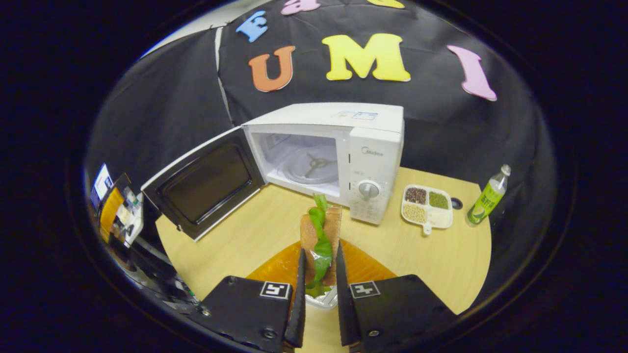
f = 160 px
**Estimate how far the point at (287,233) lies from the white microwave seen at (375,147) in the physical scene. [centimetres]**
31.9 cm

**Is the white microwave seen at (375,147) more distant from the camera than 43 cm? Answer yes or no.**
No

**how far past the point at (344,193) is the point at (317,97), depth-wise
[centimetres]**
23.4 cm

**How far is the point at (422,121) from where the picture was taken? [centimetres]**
47.0 cm

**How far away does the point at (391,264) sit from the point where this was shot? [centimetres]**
27.0 cm

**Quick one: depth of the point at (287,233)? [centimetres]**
39.1 cm

